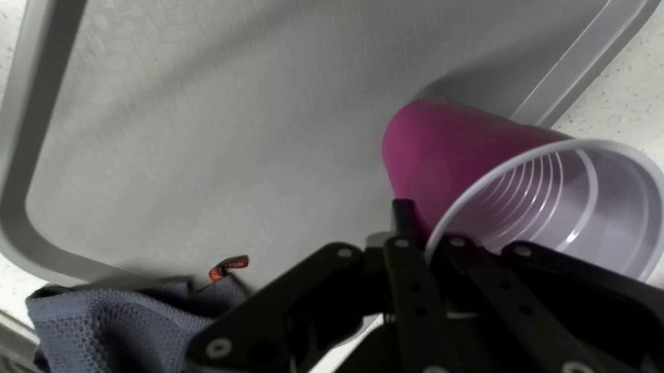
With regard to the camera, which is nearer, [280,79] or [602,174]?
[602,174]

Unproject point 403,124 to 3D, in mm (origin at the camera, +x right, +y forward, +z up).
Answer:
(40, 223, 35)

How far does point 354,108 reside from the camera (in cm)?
26.8

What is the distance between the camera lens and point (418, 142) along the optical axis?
0.183 metres

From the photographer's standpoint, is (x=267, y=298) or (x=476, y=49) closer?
(x=267, y=298)

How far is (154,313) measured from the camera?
30.5 centimetres

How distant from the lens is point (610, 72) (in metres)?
0.266

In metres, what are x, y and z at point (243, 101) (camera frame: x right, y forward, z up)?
(-0.057, 0.259, 0.055)

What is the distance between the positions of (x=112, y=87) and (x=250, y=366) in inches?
8.77

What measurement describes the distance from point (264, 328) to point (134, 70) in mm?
211

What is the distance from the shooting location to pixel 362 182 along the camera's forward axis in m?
0.299

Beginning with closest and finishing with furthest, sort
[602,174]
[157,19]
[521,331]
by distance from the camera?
[521,331] < [602,174] < [157,19]

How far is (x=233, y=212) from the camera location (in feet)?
0.995

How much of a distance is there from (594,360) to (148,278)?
0.327 m

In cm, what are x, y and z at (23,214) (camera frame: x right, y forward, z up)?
(-21.7, 28.4, -1.9)

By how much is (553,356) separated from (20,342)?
16.41 inches

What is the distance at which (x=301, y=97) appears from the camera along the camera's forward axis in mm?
261

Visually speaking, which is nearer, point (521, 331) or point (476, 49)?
point (521, 331)

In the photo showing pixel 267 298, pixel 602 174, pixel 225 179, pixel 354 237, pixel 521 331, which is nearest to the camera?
pixel 521 331

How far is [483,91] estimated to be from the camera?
0.270m

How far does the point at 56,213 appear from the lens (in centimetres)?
29.1

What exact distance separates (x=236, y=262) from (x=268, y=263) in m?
0.026

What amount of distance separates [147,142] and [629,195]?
26.6 cm
